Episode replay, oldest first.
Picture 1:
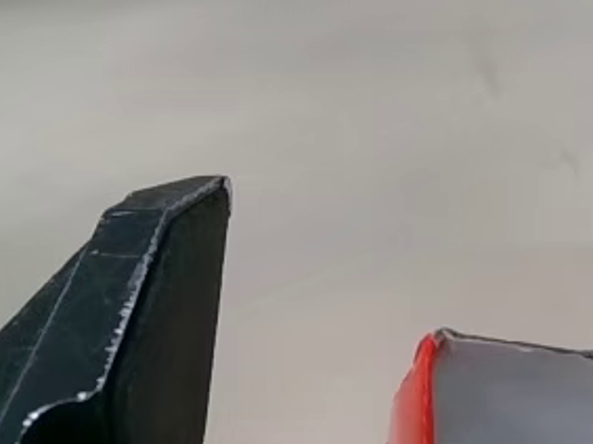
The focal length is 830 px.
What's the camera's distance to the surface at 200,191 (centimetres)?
9.1 centimetres

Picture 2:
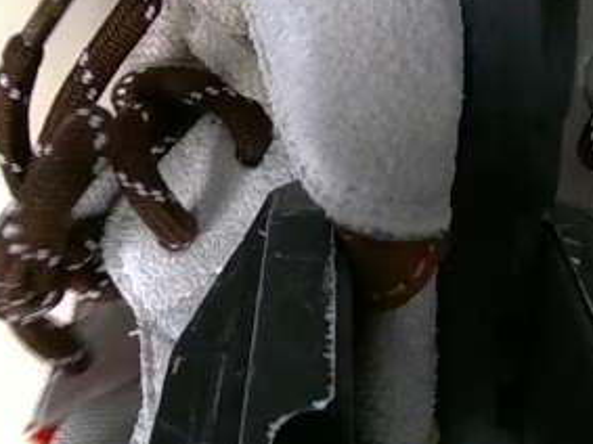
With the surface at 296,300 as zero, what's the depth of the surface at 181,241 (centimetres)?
3.8 centimetres

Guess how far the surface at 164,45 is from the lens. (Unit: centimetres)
10.8 centimetres

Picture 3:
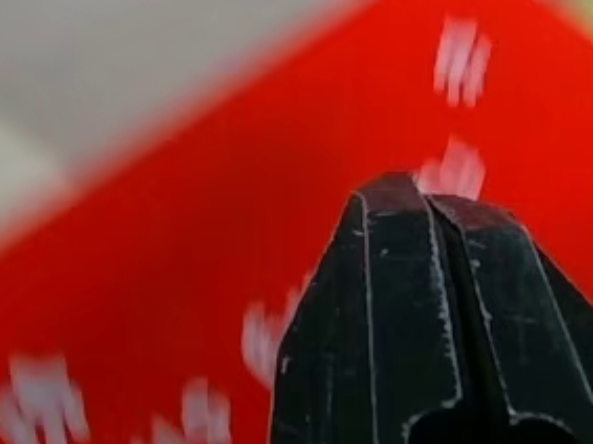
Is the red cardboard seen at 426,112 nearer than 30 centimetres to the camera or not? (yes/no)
Yes

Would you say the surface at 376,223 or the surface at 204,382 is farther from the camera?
The surface at 204,382

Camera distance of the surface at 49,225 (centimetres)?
12.8 centimetres

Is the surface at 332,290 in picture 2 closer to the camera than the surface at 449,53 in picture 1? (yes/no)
Yes

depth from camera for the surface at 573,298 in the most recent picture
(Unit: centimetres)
7.3 centimetres

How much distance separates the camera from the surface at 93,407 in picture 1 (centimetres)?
6.3 centimetres

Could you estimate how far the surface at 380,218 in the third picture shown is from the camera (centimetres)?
8.3 centimetres

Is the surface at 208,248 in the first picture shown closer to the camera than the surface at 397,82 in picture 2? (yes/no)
No

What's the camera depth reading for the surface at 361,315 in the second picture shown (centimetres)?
7.8 centimetres

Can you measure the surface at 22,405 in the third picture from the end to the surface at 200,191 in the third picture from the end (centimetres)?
3.4 centimetres

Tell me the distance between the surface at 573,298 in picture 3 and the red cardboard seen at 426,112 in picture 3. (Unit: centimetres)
6.9 centimetres

